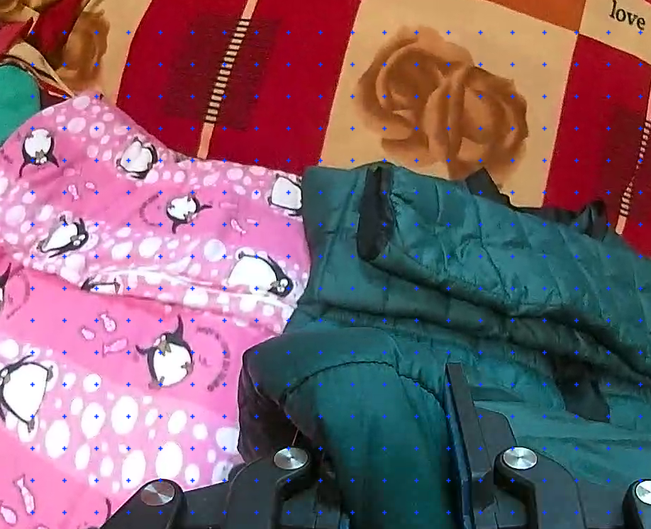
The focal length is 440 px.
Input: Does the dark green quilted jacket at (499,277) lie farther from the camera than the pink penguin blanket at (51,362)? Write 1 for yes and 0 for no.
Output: 1
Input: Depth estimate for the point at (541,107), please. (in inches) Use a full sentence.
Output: Looking through the camera, the point at (541,107) is about 17.7 inches away.
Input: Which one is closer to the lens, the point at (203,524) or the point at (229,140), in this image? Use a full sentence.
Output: In the comparison between the point at (203,524) and the point at (229,140), the closer to the camera is the point at (203,524).
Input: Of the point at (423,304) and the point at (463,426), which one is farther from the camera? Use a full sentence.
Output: Of the point at (463,426) and the point at (423,304), the one sitting further away is the point at (423,304).
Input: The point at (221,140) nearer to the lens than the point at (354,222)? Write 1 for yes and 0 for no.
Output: 0
